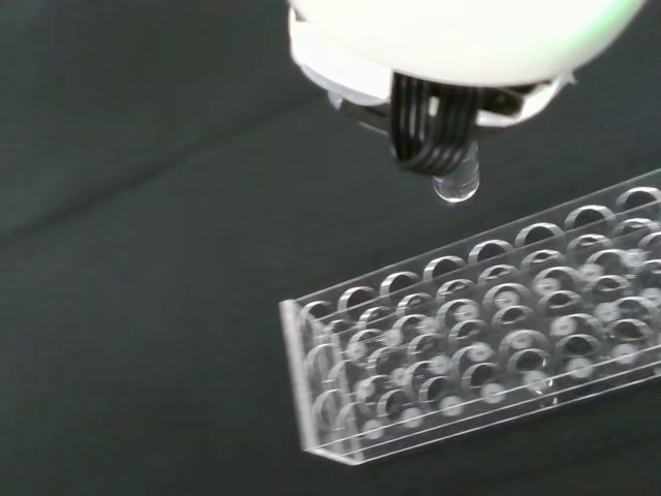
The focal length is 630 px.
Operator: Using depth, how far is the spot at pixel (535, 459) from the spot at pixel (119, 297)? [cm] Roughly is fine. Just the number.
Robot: 31
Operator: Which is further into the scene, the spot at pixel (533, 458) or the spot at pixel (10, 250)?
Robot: spot at pixel (10, 250)
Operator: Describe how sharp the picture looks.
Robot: The picture is somewhat soft and grainy, with slight blur.
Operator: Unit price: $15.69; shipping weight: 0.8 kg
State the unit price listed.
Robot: $15.69
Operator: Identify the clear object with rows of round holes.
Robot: It is a transparent rack for holding test tubes.
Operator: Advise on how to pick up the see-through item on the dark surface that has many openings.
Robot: Grip it gently by its outer sides and keep it level, since clear plastic can scratch or crack.
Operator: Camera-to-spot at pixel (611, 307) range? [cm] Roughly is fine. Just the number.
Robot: 35
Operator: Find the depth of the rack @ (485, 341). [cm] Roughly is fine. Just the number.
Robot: 37
